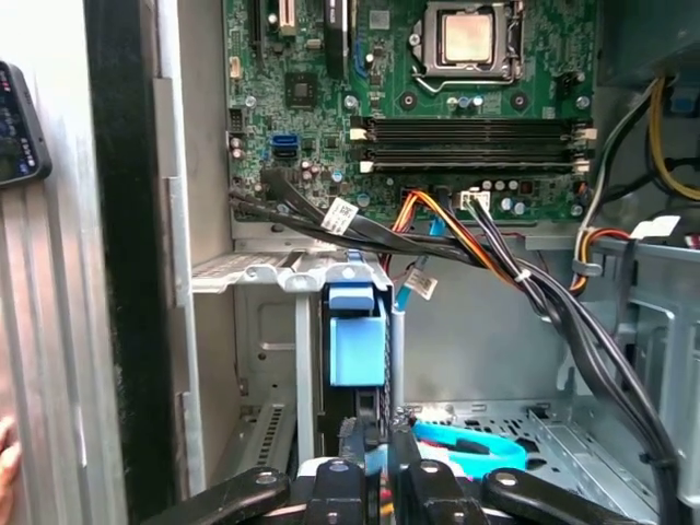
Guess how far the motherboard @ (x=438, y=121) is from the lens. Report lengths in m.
0.284
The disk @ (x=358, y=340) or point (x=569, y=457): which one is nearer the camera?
disk @ (x=358, y=340)
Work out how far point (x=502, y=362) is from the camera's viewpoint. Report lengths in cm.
33.6
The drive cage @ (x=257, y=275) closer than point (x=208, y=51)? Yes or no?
Yes.
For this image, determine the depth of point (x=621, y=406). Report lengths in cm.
20.5
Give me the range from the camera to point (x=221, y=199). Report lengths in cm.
27.7
